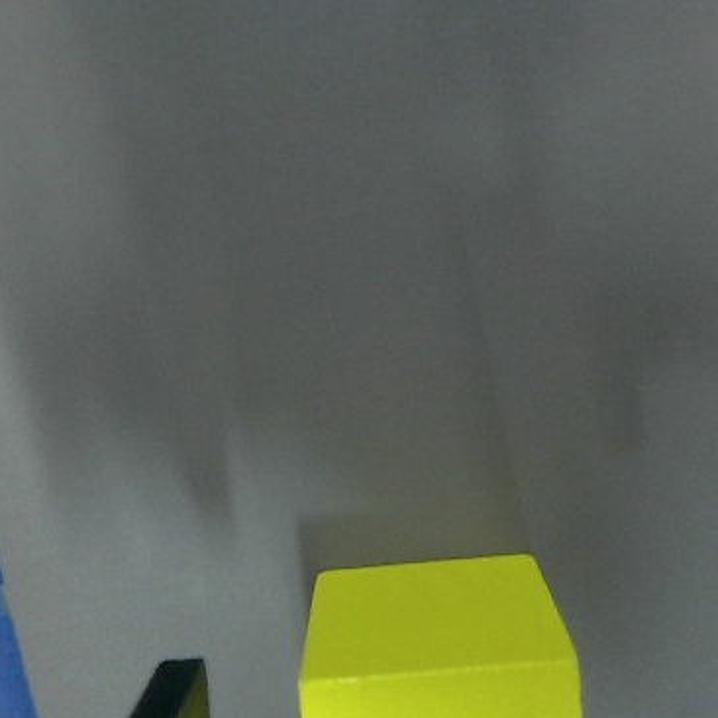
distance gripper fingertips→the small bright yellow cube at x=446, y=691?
0.7 centimeters.

